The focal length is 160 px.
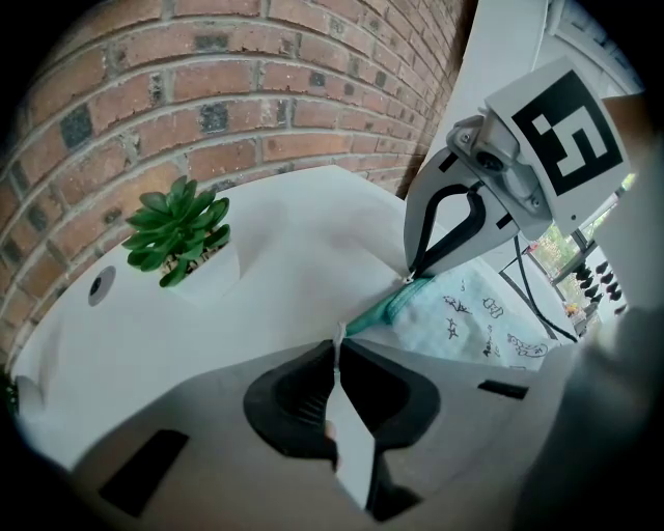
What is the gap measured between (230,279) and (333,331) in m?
0.093

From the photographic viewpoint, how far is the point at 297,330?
0.366ft

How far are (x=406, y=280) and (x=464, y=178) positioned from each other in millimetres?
109

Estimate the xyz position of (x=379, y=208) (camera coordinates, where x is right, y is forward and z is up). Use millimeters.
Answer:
(76, 241, 91)

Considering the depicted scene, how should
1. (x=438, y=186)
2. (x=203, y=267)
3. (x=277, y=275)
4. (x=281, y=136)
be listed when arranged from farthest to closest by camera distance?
(x=281, y=136) → (x=277, y=275) → (x=438, y=186) → (x=203, y=267)

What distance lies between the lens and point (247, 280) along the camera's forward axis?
0.130 meters

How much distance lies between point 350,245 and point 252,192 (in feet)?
0.593

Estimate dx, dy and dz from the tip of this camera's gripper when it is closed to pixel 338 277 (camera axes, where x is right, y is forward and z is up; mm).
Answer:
(-2, 38, 42)

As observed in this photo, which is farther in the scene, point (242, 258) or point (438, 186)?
point (242, 258)

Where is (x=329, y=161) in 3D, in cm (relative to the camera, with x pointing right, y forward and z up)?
(-0.7, 33.6, 24.9)

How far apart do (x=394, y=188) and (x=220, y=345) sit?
2.804ft

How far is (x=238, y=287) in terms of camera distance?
124 millimetres

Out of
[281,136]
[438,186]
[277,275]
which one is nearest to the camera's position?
[438,186]

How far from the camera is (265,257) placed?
0.149 m

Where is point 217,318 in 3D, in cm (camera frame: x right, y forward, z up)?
(-9.1, 10.5, -4.3)

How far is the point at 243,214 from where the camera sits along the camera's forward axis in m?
0.187

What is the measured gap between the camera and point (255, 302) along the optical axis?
0.120 meters

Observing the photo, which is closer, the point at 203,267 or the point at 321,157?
the point at 203,267

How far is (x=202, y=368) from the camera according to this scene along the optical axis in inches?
3.16

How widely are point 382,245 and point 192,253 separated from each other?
7.15 inches

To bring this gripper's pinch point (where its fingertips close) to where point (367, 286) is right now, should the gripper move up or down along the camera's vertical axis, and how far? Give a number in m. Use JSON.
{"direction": "up", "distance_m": 0.033}

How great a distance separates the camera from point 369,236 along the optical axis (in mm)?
193

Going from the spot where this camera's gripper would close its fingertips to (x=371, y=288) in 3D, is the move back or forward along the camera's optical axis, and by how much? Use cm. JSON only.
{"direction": "forward", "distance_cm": 3.5}

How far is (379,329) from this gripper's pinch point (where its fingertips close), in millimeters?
31

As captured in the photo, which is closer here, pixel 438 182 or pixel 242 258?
pixel 438 182

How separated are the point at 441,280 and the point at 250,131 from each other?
327 millimetres

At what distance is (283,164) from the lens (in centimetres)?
26.5
